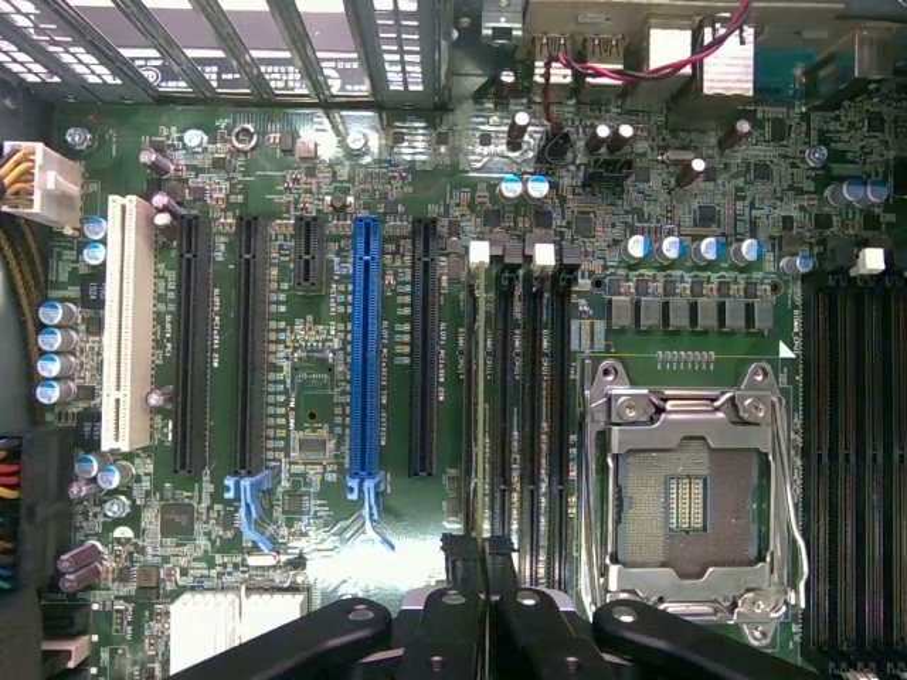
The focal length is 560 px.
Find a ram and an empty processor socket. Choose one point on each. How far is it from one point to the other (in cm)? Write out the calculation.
Ram: pixel (481, 405), depth ≈ 19.7 cm
Empty processor socket: pixel (688, 497), depth ≈ 20.1 cm
Gap in the image plane ≈ 8.3 cm
Depth gap = 20.1 - 19.7 = 0.4 cm
Distance = sqrt(gap in the image plane^2 + depth gap^2) = sqrt(8.3^2 + 0.4^2) = 8.3 cm
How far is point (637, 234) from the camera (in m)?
0.206
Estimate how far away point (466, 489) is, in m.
0.201
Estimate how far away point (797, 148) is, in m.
0.209
